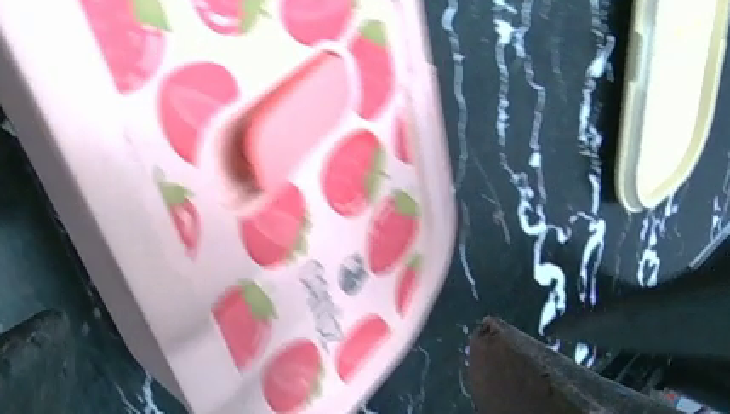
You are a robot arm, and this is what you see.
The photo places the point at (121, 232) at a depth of 133 mm.
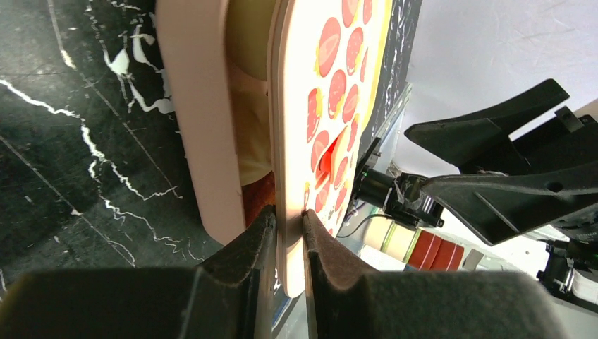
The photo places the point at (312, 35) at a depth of 99 mm.
